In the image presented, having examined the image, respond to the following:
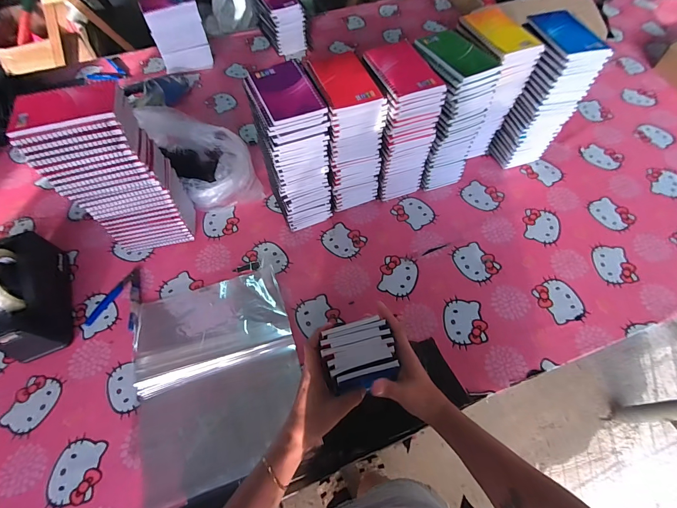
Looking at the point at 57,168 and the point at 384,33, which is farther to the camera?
the point at 384,33

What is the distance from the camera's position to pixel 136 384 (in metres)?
0.539

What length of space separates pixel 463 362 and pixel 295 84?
522 mm

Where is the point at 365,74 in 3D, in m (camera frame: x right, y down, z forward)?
(0.043, -0.290, 0.529)

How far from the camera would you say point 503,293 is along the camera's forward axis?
61.3 centimetres

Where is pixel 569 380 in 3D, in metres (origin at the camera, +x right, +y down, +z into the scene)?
(0.970, 0.529, 1.377)

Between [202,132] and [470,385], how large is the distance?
30.45 inches

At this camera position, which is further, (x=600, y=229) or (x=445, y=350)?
(x=600, y=229)

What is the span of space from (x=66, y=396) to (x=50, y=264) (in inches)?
9.46

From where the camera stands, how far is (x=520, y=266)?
640 millimetres

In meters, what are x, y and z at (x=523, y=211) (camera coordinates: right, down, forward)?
(0.396, -0.091, 0.700)

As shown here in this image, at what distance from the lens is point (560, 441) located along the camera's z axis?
1.298 metres

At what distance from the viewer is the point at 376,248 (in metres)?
0.663

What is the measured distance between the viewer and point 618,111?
86.9 cm

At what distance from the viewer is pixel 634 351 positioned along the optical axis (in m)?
1.476

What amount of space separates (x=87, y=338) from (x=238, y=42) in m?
0.981

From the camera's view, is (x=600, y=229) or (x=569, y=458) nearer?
(x=600, y=229)

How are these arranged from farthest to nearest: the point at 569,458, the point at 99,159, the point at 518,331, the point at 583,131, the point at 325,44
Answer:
the point at 569,458 > the point at 325,44 > the point at 583,131 > the point at 518,331 > the point at 99,159

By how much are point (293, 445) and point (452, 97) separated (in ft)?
1.877

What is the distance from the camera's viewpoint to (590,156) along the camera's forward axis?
784 mm

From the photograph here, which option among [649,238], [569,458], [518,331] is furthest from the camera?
[569,458]

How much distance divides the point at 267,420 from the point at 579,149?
90.7cm

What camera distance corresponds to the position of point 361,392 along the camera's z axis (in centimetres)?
43.7
